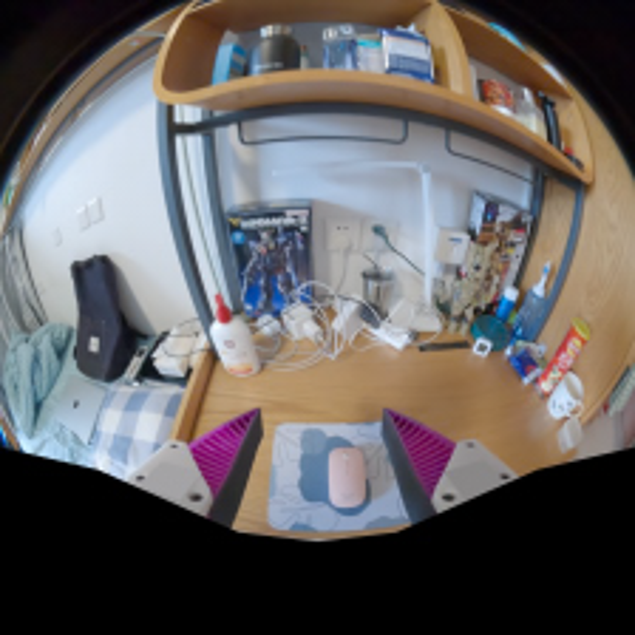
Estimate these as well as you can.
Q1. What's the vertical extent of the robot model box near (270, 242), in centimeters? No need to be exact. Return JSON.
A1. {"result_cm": 31}

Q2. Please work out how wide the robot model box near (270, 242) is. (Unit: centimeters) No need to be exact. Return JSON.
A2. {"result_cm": 18}

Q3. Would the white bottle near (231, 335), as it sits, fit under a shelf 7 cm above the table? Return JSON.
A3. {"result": false}

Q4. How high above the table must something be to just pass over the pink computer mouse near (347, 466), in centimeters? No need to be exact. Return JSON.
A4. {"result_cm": 4}

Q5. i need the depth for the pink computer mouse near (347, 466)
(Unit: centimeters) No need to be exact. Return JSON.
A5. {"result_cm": 34}

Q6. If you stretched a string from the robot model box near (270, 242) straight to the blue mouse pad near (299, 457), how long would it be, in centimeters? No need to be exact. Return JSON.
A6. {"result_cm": 45}

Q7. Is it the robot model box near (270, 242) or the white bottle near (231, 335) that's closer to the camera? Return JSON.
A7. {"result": "white bottle"}

